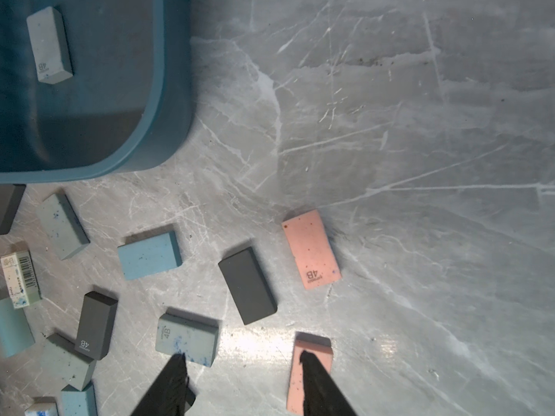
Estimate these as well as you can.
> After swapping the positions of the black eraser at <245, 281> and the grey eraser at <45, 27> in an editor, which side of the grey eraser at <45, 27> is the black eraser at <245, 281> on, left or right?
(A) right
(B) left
(B)
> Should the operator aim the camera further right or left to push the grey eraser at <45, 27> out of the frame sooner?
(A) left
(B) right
(B)
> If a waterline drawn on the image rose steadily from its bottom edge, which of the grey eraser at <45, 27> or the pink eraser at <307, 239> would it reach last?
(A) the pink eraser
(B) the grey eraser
(B)
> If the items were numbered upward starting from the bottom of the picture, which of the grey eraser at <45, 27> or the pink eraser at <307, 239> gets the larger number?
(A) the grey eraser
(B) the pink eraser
(A)
